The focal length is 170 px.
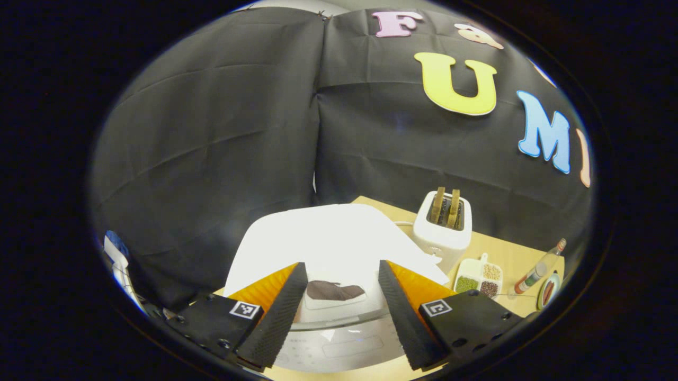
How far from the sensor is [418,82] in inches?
18.93

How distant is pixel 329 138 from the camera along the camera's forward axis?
82.0 centimetres

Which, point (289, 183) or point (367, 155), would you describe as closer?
point (367, 155)

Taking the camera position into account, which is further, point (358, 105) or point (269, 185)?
point (269, 185)

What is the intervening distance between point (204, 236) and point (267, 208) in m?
0.383

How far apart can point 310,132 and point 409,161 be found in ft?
1.659

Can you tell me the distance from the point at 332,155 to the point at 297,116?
288mm

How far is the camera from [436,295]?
7.6 centimetres

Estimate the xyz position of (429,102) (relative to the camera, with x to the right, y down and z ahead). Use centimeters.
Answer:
(34.8, -40.4, 50.0)

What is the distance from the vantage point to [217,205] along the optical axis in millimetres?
618

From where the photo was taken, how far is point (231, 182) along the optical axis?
634 millimetres

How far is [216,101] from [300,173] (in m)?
0.590

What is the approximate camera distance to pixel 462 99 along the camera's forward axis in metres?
0.411

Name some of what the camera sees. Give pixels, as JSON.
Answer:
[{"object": "rice cooker", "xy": [328, 248]}]

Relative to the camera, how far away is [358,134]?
28.67 inches

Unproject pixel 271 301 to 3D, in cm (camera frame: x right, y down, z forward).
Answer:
(-4.3, 7.6, 7.8)

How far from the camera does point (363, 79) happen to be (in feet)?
1.952
